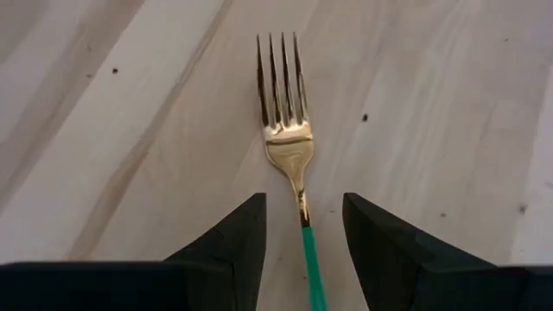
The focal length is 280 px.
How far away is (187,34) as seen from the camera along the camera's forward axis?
16.0 centimetres

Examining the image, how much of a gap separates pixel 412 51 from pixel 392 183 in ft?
0.265

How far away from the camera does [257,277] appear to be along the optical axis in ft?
0.297

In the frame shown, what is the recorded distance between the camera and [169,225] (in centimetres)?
13.3

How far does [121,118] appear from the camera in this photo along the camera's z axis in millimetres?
146

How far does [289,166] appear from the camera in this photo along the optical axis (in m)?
0.141

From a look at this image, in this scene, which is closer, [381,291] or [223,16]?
[381,291]

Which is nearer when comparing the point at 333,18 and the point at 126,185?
the point at 126,185

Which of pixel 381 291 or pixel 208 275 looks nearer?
pixel 208 275

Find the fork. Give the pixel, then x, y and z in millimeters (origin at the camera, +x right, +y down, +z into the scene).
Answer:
[285,130], at (4, -14, 144)

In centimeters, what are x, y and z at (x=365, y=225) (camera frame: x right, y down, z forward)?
(2.6, 2.1, 8.4)

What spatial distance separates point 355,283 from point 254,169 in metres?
0.072

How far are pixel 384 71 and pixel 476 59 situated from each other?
0.187 ft

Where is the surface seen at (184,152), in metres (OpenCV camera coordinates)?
(-0.047, -0.002, 0.143)

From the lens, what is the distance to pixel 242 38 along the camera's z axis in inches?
6.33

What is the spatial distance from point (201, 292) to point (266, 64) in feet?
0.443

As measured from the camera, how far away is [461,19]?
170 mm

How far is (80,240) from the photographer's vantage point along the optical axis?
5.12 inches
